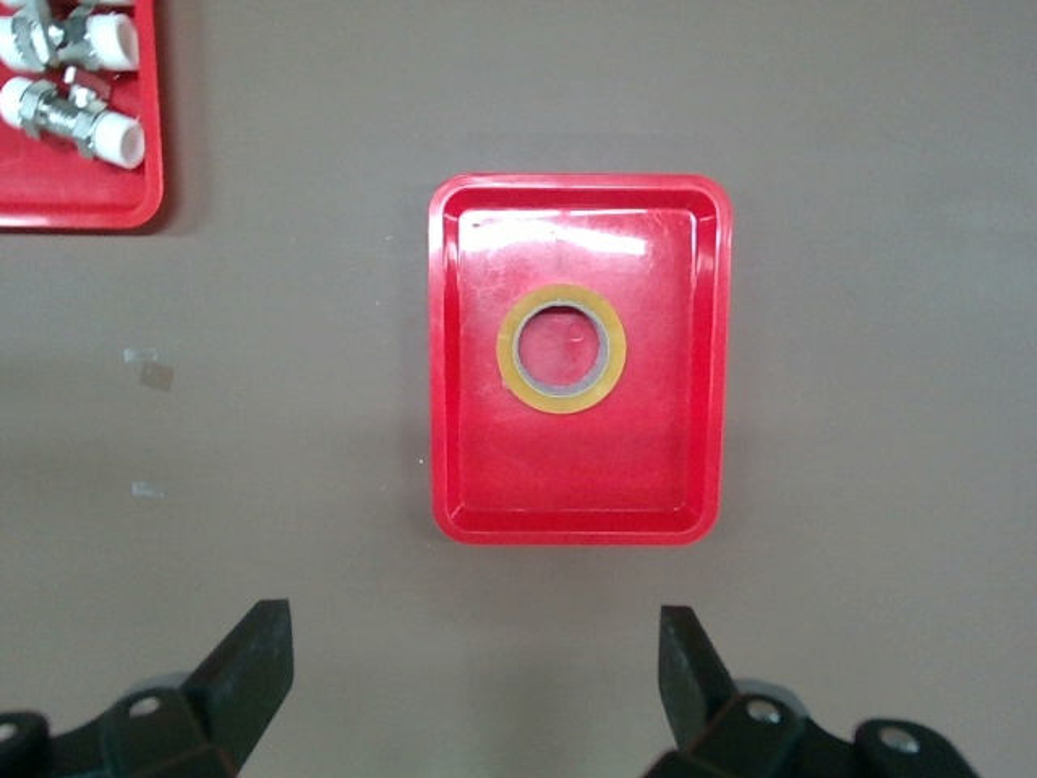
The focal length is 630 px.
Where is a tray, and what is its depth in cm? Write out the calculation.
Pixel: (470, 469)
Edges: (580, 175), (580, 543)
Size in the image = 543 - 175 = 368 px
True size ~ 32.8 cm
Distance from the camera = focal length * true size / size in the image = 630 * 32.8 / 368 = 56.2 cm
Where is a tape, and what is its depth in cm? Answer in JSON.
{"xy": [563, 396], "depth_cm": 57.5}
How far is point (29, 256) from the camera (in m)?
0.568
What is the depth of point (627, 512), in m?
0.599
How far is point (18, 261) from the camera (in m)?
0.569
